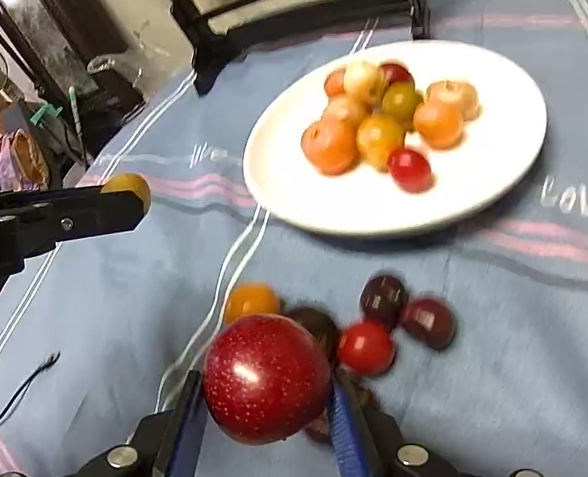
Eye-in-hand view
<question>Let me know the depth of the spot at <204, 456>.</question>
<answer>roughly 21.3 centimetres</answer>
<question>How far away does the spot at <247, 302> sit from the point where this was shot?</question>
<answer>roughly 24.6 centimetres</answer>
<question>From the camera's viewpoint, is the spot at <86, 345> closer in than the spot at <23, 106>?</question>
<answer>yes</answer>
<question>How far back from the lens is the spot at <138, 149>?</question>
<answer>roughly 52.4 centimetres</answer>
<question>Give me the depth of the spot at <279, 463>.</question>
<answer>roughly 19.5 centimetres</answer>
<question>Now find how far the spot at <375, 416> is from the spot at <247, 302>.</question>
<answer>roughly 16.2 centimetres</answer>
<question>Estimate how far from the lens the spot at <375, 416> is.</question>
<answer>roughly 9.2 centimetres</answer>
